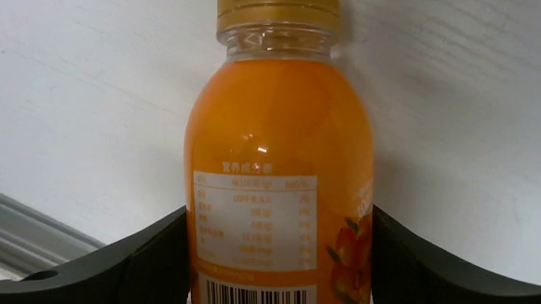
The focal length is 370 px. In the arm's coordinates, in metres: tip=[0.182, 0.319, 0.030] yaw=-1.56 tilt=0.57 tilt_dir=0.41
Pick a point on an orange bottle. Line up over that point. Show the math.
Orange bottle: pixel (277, 146)
Where the gripper would land: (282, 211)
Error right in the picture ≈ 0.009 m
Error up in the picture ≈ 0.040 m
Picture right, in the arm's axes = (cos(yaw), sin(yaw)) = (cos(-1.56), sin(-1.56)) = (0.011, -1.000)
Picture up, in the arm's axes = (-sin(yaw), cos(yaw)) = (1.000, 0.011)
Move = error right · picture right + error up · picture up = 0.009 · (0.011, -1.000) + 0.040 · (1.000, 0.011) = (0.040, -0.009) m
Goal = tip + move = (0.182, 0.319) + (0.040, -0.009) = (0.222, 0.310) m
Length of the move = √(0.040² + (-0.009)²) = 0.041 m
Lined up before moving (within 0.02 m)? 0.041 ≥ 0.02, so no
